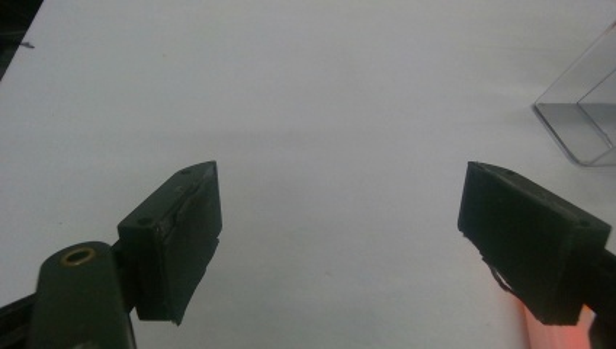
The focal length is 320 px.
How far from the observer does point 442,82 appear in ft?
0.770

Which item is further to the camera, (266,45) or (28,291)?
(266,45)

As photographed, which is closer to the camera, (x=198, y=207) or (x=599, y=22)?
(x=198, y=207)

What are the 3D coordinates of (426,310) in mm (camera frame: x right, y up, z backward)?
(52, -59, -137)

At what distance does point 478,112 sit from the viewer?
0.221 m

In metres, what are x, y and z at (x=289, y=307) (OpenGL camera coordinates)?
(-0.007, -0.054, -0.129)

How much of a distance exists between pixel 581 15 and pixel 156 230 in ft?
1.573

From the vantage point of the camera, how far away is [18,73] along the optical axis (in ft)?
0.574

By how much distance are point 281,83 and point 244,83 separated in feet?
0.076

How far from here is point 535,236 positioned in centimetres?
7.5

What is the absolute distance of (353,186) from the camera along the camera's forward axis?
0.551 feet

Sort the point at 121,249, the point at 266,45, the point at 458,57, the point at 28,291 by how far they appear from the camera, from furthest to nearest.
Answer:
the point at 458,57 → the point at 266,45 → the point at 28,291 → the point at 121,249

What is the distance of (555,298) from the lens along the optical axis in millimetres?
70

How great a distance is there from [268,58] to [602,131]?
8.68 inches

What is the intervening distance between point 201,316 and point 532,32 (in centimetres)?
37.4

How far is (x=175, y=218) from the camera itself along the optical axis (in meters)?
0.068

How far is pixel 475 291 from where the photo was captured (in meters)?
0.145
